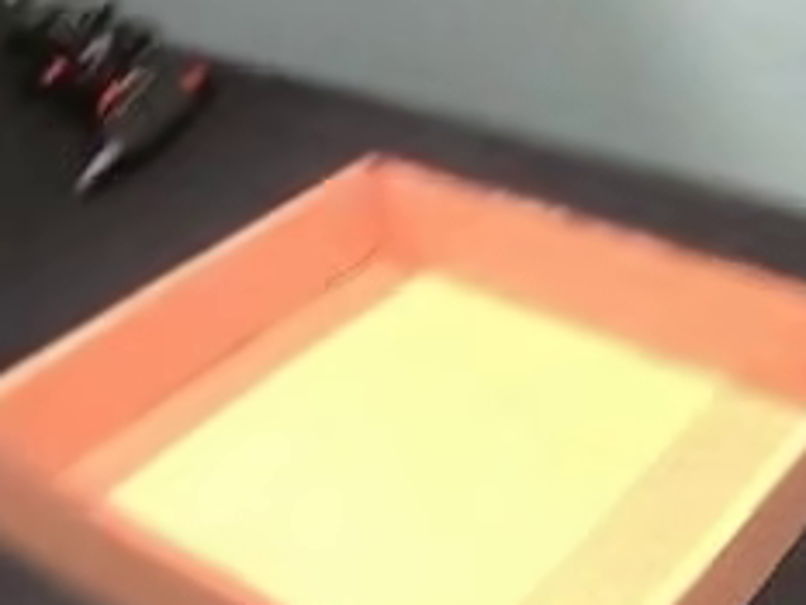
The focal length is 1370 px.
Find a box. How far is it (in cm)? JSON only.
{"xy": [472, 433], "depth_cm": 43.2}
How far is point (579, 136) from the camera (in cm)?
93.7
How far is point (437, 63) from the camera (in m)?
0.995
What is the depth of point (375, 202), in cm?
52.0
